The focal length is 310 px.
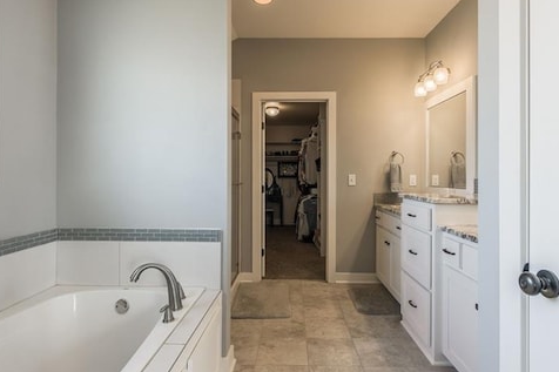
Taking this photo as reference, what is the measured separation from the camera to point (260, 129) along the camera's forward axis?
332 cm

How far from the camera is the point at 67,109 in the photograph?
1833mm

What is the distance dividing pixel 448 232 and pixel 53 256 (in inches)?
89.9

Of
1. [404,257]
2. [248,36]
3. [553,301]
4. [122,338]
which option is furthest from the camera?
[248,36]

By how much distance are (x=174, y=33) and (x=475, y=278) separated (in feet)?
6.86

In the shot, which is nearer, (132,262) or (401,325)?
(132,262)

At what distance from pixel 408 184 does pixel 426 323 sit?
1.59 m

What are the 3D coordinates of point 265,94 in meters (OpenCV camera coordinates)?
(-0.14, -0.98, 3.27)

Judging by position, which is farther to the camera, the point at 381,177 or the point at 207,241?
the point at 381,177

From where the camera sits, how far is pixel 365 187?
3.31 meters

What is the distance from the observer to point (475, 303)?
1.54 m

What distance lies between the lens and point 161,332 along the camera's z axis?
1341 mm

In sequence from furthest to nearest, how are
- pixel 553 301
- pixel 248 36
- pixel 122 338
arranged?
pixel 248 36 → pixel 122 338 → pixel 553 301

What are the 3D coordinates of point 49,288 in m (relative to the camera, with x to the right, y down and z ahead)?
(-1.30, 0.57, 1.82)

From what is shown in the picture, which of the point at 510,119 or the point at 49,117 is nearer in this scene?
the point at 510,119

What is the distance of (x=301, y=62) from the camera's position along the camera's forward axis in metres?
3.27

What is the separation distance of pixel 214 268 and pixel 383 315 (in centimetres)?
156

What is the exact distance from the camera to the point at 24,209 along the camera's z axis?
165 centimetres

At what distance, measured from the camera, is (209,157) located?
5.89 feet

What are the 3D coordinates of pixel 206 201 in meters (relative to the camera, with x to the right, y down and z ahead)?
(-0.42, 0.08, 1.81)

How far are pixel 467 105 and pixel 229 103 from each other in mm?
1846

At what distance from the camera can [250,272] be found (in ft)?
11.1

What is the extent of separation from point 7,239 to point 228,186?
3.58 ft
